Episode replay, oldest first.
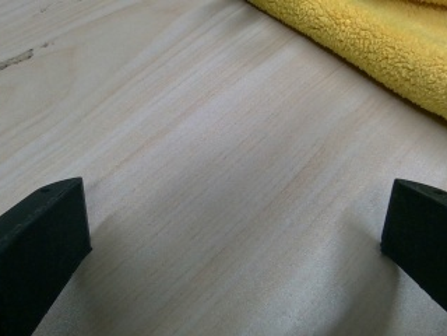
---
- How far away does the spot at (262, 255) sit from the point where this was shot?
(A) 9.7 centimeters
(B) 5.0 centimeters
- (A) 9.7 centimeters
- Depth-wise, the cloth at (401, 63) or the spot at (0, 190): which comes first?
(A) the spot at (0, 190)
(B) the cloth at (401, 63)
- (A) the spot at (0, 190)
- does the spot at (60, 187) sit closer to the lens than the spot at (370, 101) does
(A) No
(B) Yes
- (B) Yes
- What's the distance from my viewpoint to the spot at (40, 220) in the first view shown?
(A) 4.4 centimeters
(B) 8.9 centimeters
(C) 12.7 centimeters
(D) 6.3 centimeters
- (D) 6.3 centimeters
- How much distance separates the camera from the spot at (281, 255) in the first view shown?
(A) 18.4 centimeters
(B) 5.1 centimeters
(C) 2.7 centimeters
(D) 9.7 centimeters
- (D) 9.7 centimeters
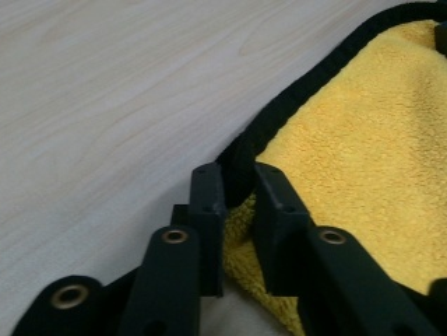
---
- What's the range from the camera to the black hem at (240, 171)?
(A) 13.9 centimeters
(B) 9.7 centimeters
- (B) 9.7 centimeters
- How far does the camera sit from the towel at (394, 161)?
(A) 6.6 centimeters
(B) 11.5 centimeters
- (B) 11.5 centimeters
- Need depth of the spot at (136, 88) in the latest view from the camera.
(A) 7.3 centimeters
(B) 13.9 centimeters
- (B) 13.9 centimeters
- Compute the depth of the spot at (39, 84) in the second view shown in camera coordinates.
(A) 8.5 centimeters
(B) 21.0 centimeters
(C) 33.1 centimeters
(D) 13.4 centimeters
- (D) 13.4 centimeters
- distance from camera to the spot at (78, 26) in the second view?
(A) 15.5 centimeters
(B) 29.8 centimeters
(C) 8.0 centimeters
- (A) 15.5 centimeters
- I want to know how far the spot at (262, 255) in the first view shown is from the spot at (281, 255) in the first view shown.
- 0.6 centimeters
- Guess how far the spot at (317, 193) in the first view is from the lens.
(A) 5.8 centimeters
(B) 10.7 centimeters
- (B) 10.7 centimeters
